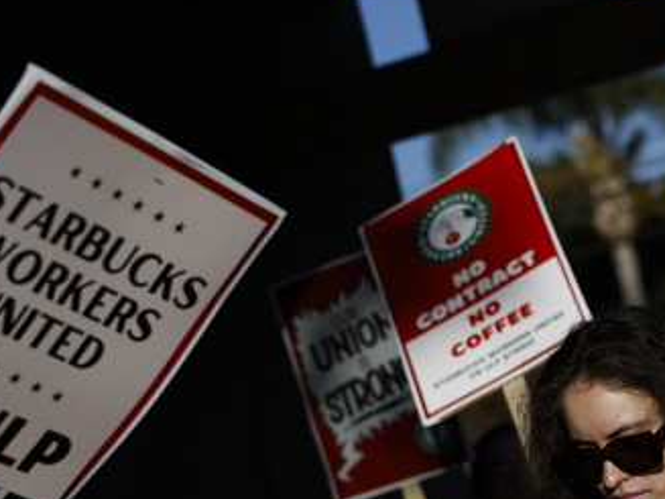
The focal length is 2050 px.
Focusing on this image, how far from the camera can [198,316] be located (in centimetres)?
291

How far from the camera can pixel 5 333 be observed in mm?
2742

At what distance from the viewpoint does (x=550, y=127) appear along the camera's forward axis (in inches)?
1464

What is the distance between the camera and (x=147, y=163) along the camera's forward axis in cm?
280

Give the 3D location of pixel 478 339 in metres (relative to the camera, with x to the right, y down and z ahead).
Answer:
(0.36, 0.22, 5.06)

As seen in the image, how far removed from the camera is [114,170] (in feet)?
9.12

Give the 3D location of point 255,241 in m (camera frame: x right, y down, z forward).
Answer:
(-0.11, -0.01, 2.91)

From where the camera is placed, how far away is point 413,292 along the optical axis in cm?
529

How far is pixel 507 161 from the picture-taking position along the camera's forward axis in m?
5.10

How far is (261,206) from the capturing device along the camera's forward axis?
291 cm

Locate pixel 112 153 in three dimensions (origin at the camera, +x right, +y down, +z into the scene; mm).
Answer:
(-290, -126, 2767)

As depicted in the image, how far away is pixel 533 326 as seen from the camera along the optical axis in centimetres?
495
